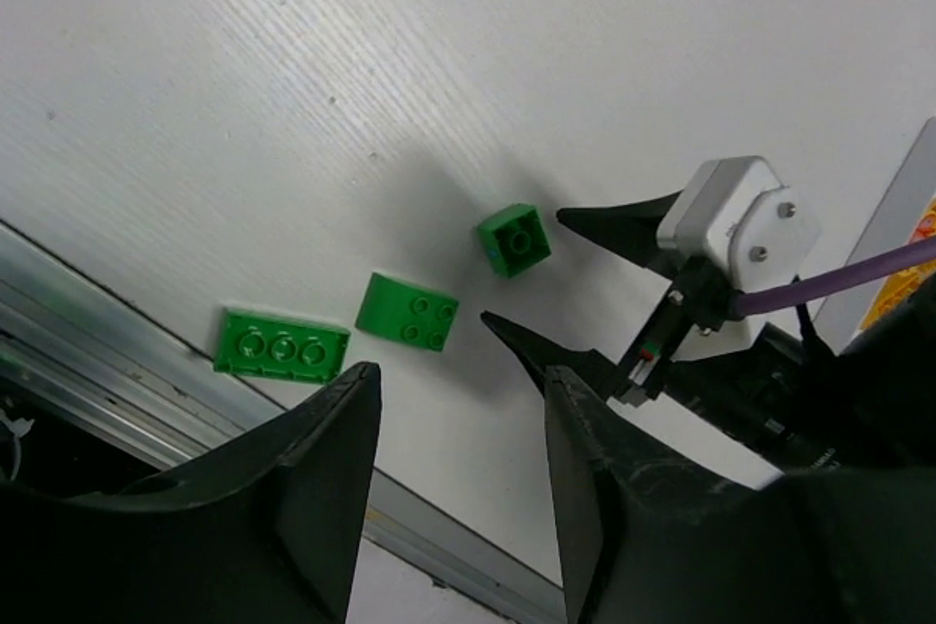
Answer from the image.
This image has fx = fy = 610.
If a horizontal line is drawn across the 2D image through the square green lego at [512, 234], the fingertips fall below it.
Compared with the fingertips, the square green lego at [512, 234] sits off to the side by 0.021 metres right.
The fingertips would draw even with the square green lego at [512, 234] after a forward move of 0.169 metres.
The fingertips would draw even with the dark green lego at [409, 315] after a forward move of 0.125 metres.
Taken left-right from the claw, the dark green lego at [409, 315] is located 0.035 metres left.
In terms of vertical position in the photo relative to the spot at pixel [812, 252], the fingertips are further down.
